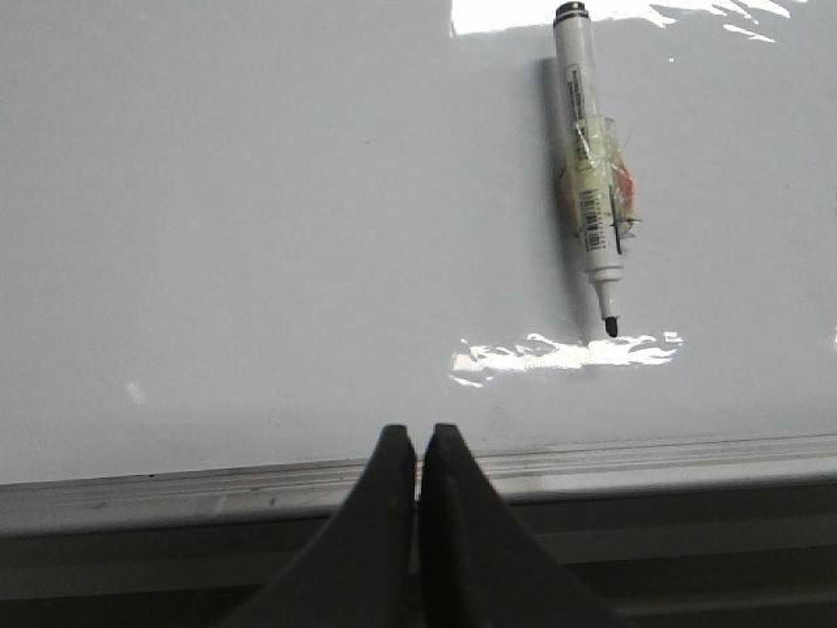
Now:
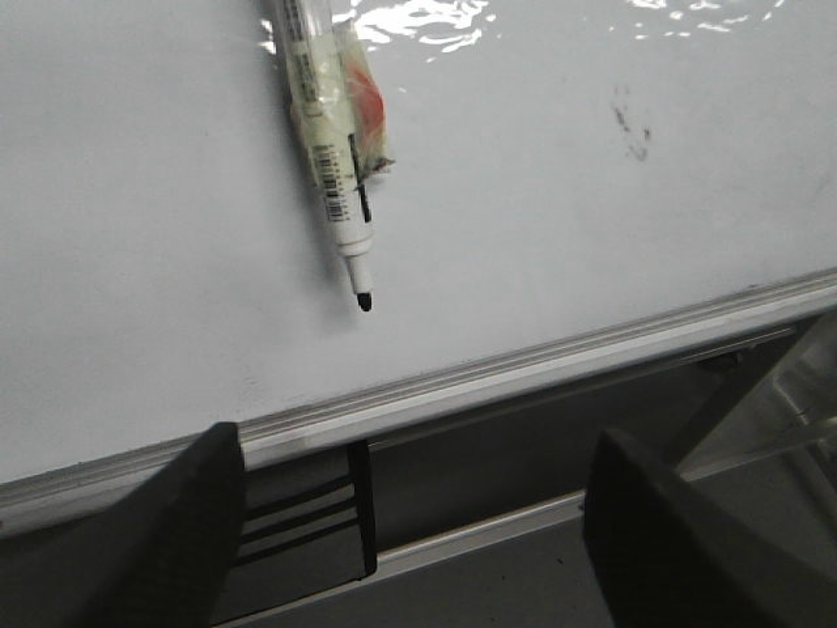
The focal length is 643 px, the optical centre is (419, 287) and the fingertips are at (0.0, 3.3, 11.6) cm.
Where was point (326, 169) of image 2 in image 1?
[589, 208]
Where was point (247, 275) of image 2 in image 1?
[509, 312]
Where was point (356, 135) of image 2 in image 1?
[614, 189]
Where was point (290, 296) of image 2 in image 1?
[541, 338]
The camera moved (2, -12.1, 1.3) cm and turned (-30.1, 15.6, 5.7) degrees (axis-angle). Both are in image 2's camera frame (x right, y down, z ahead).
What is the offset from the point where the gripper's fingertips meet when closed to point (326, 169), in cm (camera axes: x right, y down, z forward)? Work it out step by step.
Match in image 1: (589, 208)
Lens distortion: small
With the camera's turn undone = (589, 208) rotated by (30.1, -15.6, -5.7) degrees = (395, -202)
Disparity in y = -202 - 169 = -371 px
Pixels from centre = -202 - 287 = -489 px
Depth = (focal length · move down - pixels from centre · move ahead) / disparity = (643 · (-12.1) - (-489) · 1.3) / (-371) = (-7780.3 - (-635.7)) / (-371) = -7144.6 / (-371) = 19.3 cm
Right of the camera = (x - centre x) · depth / focal length = (326 - 419) · 19.3 / 643 = -2.8 cm
Down from the camera = (y - centre y) · depth / focal length = (169 - 287) · 19.3 / 643 = -3.5 cm
From the fingertips = (right, down, depth) - fingertips = (-2.8, -3.5, 19.3) - (0.0, 3.3, 11.6) = (-2.8, -6.8, 7.7) cm
If I closed now, would that point be between the fingertips? no
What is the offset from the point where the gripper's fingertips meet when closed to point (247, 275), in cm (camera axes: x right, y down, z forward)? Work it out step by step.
Match in image 1: (509, 312)
Lens distortion: small
With the camera's turn undone = (509, 312) rotated by (30.1, -15.6, -5.7) degrees = (312, -56)
Disparity in y = -56 - 275 = -331 px
Pixels from centre = -56 - 287 = -343 px
Depth = (focal length · move down - pixels from centre · move ahead) / disparity = (643 · (-12.1) - (-343) · 1.3) / (-331) = (-7780.3 - (-445.9)) / (-331) = -7334.4 / (-331) = 22.2 cm
Right of the camera = (x - centre x) · depth / focal length = (247 - 419) · 22.2 / 643 = -5.9 cm
Down from the camera = (y - centre y) · depth / focal length = (275 - 287) · 22.2 / 643 = -0.4 cm
From the fingertips = (right, down, depth) - fingertips = (-5.9, -0.4, 22.2) - (0.0, 3.3, 11.6) = (-5.9, -3.7, 10.6) cm
If I closed now, would that point be between the fingertips? no
